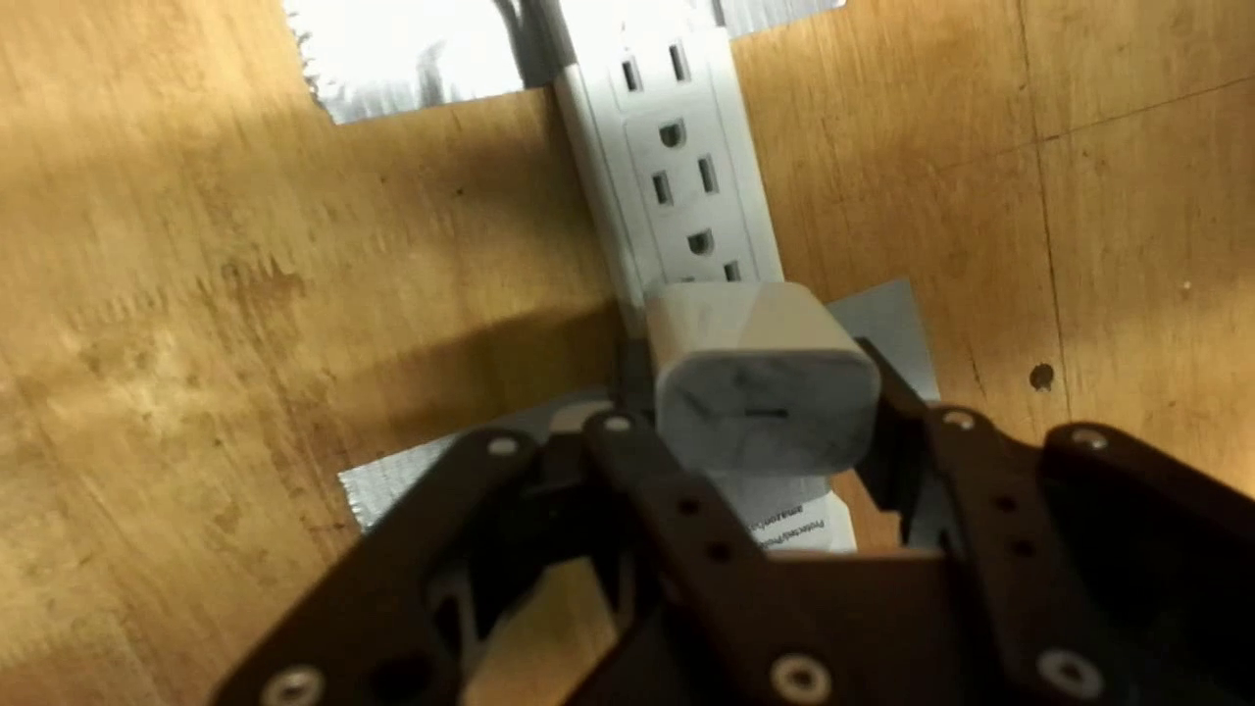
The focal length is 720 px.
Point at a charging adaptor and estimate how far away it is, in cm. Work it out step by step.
Pixel: (760, 383)
Edge pixels: (655, 380), (880, 378)
Size in pixels = sqrt((880 - 655)^2 + (380 - 378)^2) = 225 px
Real size ≈ 4.3 cm
Depth = focal length * real size / size in pixels = 720 * 4.3 / 225 = 13.8 cm
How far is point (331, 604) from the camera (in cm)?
8.2
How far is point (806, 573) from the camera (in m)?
0.091
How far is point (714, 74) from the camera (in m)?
0.183
